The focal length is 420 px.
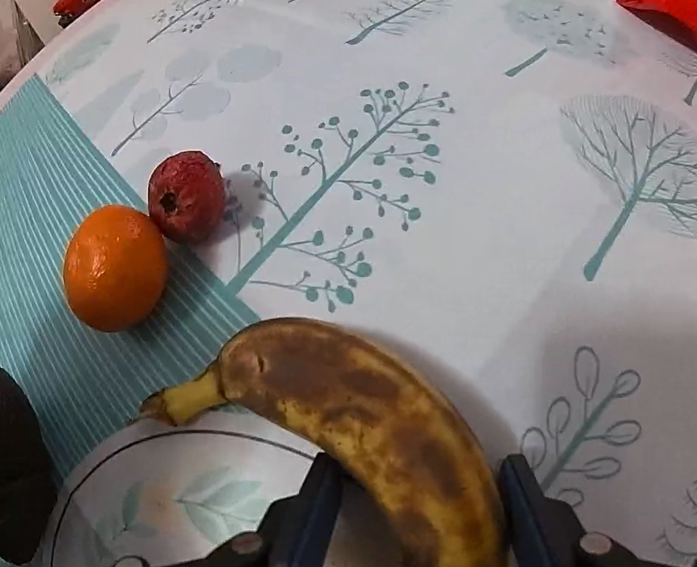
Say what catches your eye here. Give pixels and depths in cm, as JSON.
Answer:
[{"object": "brown-blotched banana", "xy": [392, 452], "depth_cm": 9.3}]

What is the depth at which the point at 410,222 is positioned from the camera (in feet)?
0.488

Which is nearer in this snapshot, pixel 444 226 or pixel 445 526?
pixel 445 526

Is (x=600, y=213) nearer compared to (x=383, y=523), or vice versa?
(x=383, y=523)

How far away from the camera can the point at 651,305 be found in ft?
0.404

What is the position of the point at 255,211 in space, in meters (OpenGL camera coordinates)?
(-0.037, 0.029, -0.161)

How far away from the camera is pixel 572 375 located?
0.119 m

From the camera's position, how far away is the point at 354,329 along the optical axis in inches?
5.36

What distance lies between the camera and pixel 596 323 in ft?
0.407

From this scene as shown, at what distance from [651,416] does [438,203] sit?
10.9 centimetres

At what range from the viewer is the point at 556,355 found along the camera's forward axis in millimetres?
122

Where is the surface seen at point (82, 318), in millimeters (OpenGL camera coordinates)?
(-99, -8, -130)

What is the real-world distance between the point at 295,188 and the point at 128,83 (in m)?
0.174

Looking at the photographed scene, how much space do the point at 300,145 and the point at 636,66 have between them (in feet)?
0.644

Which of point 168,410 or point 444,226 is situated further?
point 444,226

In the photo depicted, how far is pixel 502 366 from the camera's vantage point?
124mm

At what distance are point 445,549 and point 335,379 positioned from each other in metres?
0.050

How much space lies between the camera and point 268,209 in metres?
0.161
